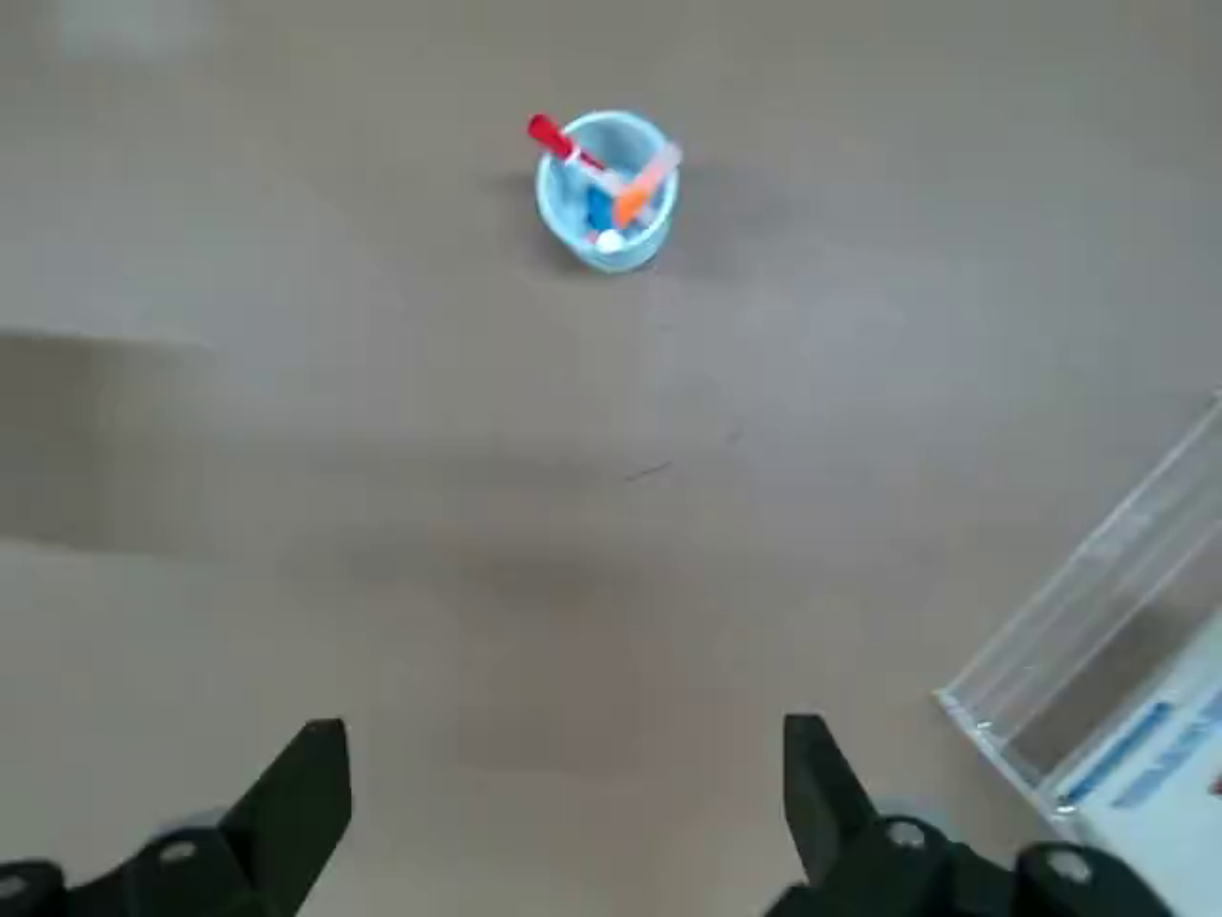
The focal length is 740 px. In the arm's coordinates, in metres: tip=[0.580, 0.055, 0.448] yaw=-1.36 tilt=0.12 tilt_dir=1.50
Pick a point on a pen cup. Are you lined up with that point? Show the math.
Pen cup: at (606, 190)
Where the gripper would land: (666, 483)
Error right in the image ≈ -0.037 m
Error up in the image ≈ 0.213 m
Image right, in the arm's axes = (cos(yaw), sin(yaw)) = (cos(-1.36), sin(-1.36)) = (0.209, -0.978)
Image up, in the arm's axes = (-sin(yaw), cos(yaw)) = (0.978, 0.209)
Move = error right * image right + error up * image up = -0.037 * (0.209, -0.978) + 0.213 * (0.978, 0.209) = (0.201, 0.081) m
New position = tip + move = (0.580, 0.055) + (0.201, 0.081) = (0.781, 0.136) m
Length of the move = sqrt(0.201^2 + 0.081^2) = 0.217 m
Lined up (within 0.02 m)? 0.217 >= 0.02, so no
